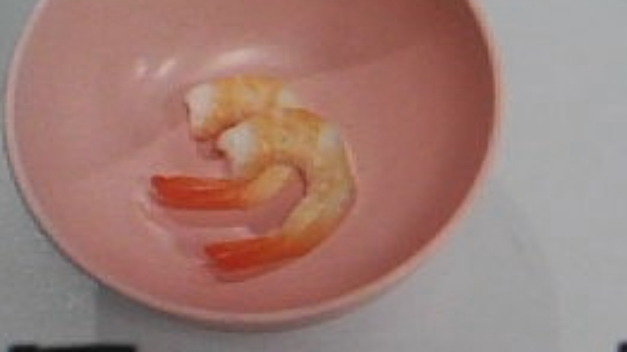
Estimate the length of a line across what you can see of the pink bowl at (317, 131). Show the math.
Real size ≈ 13.2 cm
Opposite edges: (32, 17), (472, 193)
Apparent size = √((472 − 32)² + (193 − 17)²) = 474 px
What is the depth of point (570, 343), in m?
0.350
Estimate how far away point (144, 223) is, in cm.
35.4
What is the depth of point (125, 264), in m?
0.329
